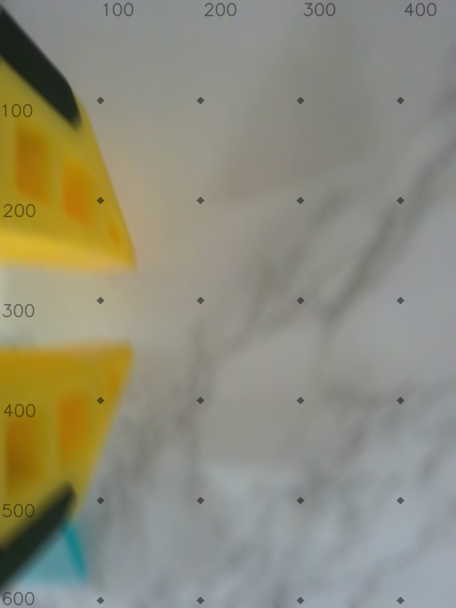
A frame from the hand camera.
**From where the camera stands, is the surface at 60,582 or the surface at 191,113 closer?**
the surface at 191,113

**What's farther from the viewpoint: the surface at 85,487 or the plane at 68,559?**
the plane at 68,559

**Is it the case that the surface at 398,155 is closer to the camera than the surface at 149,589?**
yes

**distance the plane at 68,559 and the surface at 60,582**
roughly 0.6in

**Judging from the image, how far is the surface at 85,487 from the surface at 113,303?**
roughly 2.0in

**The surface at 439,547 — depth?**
roughly 4.8in

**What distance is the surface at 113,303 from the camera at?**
roughly 4.1in

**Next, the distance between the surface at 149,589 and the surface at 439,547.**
roughly 4.2in

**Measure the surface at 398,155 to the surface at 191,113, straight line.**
roughly 1.9in

